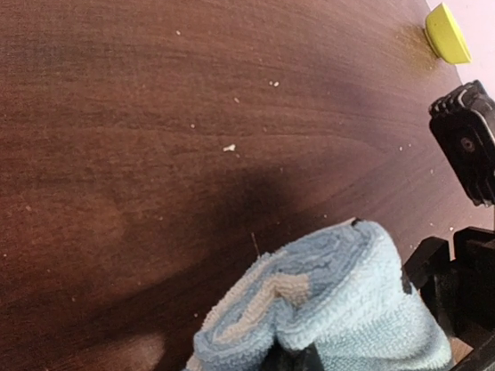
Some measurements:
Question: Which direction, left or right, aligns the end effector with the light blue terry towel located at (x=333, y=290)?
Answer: right

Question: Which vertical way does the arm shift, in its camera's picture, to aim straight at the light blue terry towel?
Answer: up

